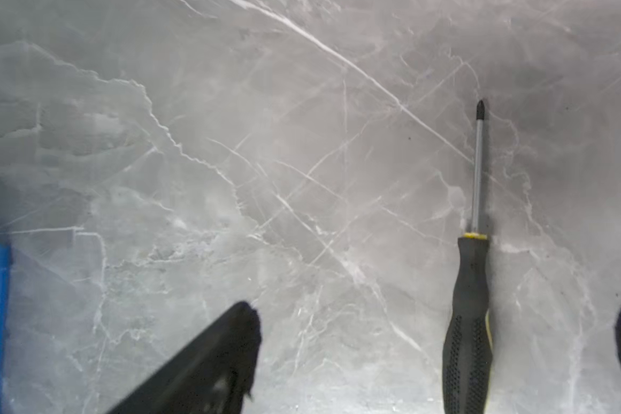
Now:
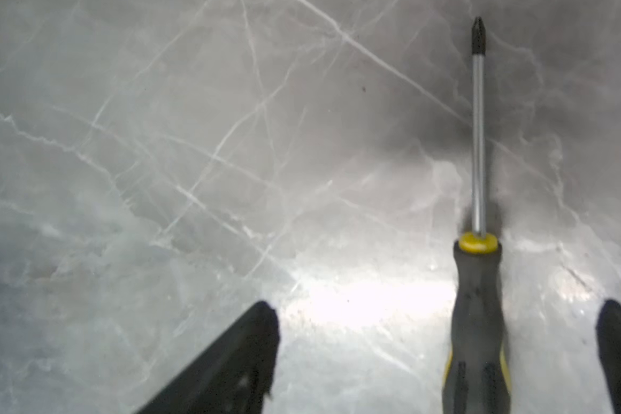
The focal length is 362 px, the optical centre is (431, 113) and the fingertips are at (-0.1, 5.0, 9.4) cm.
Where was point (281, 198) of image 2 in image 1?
[345, 206]
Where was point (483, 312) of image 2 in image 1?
[475, 280]
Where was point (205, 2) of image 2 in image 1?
[322, 84]
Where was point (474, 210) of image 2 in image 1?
[473, 219]
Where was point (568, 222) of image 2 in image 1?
[535, 232]
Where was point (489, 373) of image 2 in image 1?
[477, 324]
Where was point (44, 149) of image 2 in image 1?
[195, 166]
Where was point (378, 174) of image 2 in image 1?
[412, 193]
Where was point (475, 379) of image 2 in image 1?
[467, 327]
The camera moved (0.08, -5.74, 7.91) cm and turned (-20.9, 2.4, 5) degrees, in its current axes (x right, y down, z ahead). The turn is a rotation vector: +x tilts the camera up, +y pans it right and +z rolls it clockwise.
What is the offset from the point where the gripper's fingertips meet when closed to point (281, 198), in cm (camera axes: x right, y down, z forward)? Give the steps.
Match in image 1: (345, 206)
Lens distortion: small
Corrected for the turn = (345, 206) rotated by (20.9, -2.4, -5) degrees = (334, 80)
Shift in y = 80 - 198 = -118 px
Pixels from centre = 80 - 113 = -33 px
Depth = (focal length * move down - pixels from centre * move ahead) / shift = (362 * (-5.74) - (-33) * 7.91) / (-118) = (-2077.88 - (-261.03)) / (-118) = -1816.85 / (-118) = 15.4 cm
Right of the camera ~ -6.5 cm
Down from the camera ~ 3.4 cm
Offset = (right, down, depth) - fingertips = (-6.5, 3.4, 15.4) - (-0.1, 5.0, 9.4) = (-6.4, -1.6, 6.0) cm
If I closed now, would that point be between the fingertips? no
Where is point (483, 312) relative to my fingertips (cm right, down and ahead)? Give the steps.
Match in image 1: (475, 280)
Lens distortion: small
Corrected for the turn = (475, 280) rotated by (20.9, -2.4, -5) degrees = (464, 134)
Shift in y = 134 - 312 = -178 px
Pixels from centre = 134 - 113 = 21 px
Depth = (focal length * move down - pixels from centre * move ahead) / shift = (362 * (-5.74) - 21 * 7.91) / (-178) = (-2077.88 - 166.11) / (-178) = -2243.99 / (-178) = 12.6 cm
Right of the camera ~ 1.8 cm
Down from the camera ~ 6.5 cm
Offset = (right, down, depth) - fingertips = (1.8, 6.5, 12.6) - (-0.1, 5.0, 9.4) = (1.9, 1.5, 3.2) cm
If I closed now, would that point be between the fingertips? no
